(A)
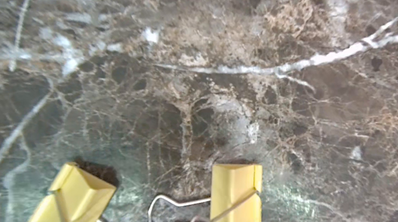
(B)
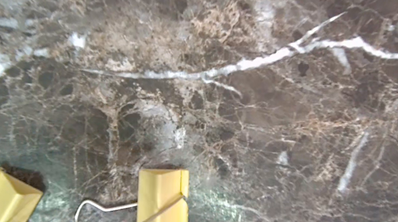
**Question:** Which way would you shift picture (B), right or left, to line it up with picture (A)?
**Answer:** right

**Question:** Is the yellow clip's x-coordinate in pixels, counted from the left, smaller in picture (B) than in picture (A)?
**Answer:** yes

